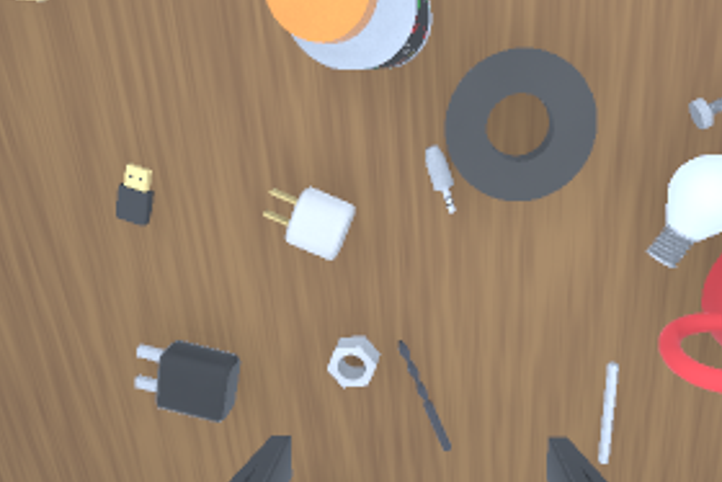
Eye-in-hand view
Give the two-axis move, ignoring depth, that centers the gripper on the roll of tape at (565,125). Use centimeters.
Answer:
right 6.9, up 9.1
how should the end effector move to reach the bulb, relative to itself
Use centimeters.
Answer:
right 12.9, up 5.5, forward 11.9
Can you tell me how I should move the hand, sideways, vertically and forward or back, to get to the plug at (439,173)? Use centimeters.
Answer:
right 1.0, up 6.7, forward 15.2
Is the gripper lined up with the nut to within 3.3 cm?
Answer:
No
Is my end effector aligned on the drill bit at (426,400) inside 4 cm?
Answer:
No
What is the fingertip distance to the plug at (315,222)? Use centimeters. Just the number.
Answer:
16.2
Would moving the gripper 8 cm in its pointing direction leave it still before the roll of tape?
Answer:
Yes
